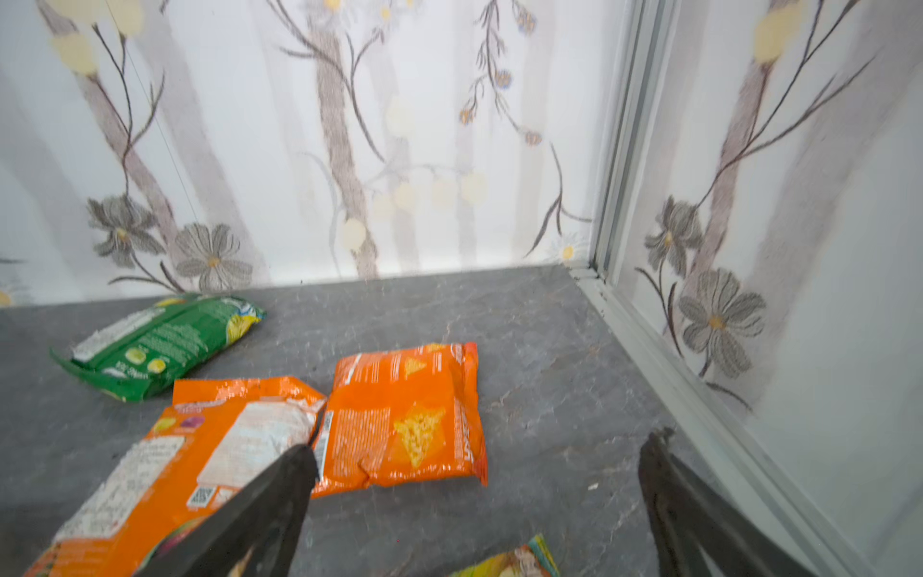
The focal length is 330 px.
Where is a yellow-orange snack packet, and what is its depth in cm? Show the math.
Position in the image: (402, 431)
Endpoints: (323, 424), (477, 413)
Size in pixels = √((477 − 323)² + (424 − 413)²) = 154 px
Physical size ≈ 11.9 cm
Depth = focal length × physical size / size in pixels = 330 × 11.9 / 154 = 25.5 cm
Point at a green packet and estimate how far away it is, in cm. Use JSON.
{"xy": [132, 357], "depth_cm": 30.3}
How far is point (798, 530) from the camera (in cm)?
23.2
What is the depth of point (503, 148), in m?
0.47
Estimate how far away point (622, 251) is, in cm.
50.9
